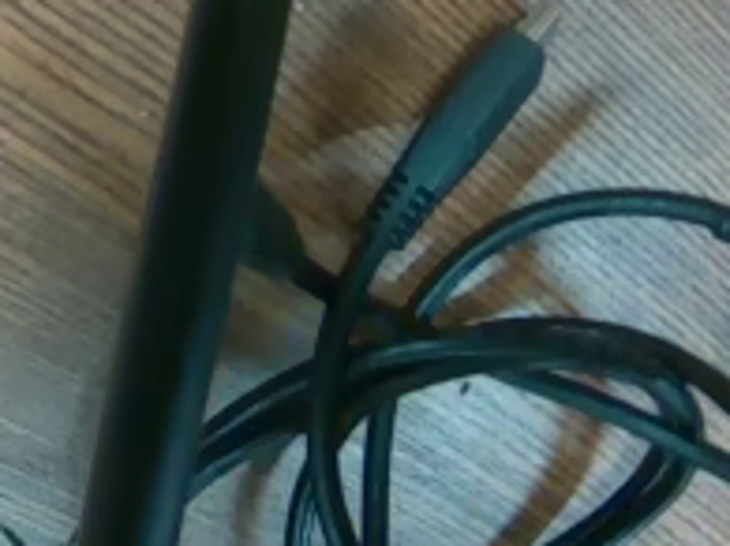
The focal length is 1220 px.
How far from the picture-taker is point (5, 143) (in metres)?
0.200

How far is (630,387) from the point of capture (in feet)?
0.960

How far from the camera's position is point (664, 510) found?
0.320m

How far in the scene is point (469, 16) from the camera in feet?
0.756

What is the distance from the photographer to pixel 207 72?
0.084 meters

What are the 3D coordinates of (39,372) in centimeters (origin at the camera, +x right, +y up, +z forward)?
(-6.2, -1.9, 22.5)

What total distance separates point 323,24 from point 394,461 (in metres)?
0.106

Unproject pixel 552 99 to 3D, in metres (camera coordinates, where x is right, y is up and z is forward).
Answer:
(0.035, 0.034, 0.248)

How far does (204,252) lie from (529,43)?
164 mm

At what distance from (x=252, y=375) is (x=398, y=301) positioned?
3.4 cm

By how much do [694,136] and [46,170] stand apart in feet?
0.454

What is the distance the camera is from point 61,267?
21.7 centimetres

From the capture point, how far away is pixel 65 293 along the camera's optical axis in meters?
0.220

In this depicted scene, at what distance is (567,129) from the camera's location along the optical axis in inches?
10.00

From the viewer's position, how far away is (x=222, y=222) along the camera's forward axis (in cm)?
8.2

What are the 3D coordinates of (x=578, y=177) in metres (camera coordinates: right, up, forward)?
(0.042, 0.020, 0.261)

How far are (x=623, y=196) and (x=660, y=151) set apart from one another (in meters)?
0.015
